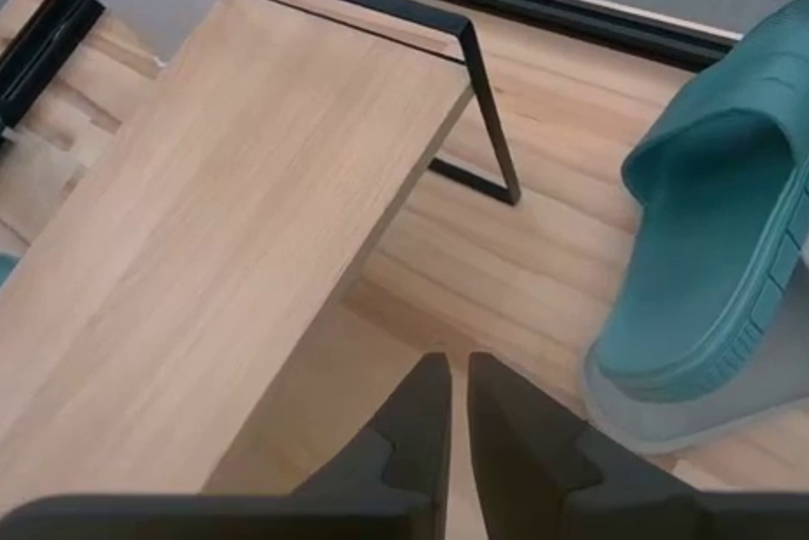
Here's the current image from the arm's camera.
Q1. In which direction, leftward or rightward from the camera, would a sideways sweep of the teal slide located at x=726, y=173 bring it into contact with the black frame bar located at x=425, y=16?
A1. leftward

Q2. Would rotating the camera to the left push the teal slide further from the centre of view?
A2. yes

